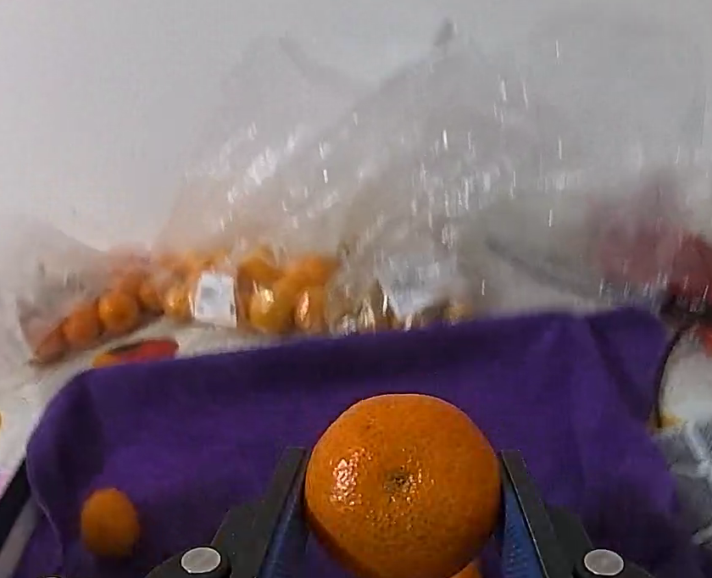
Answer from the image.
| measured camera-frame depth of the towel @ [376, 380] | 29.5 cm |
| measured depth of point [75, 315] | 43.0 cm |
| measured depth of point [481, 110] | 28.4 cm |
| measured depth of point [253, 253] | 39.7 cm |
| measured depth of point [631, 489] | 16.4 cm |
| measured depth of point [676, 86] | 21.3 cm |
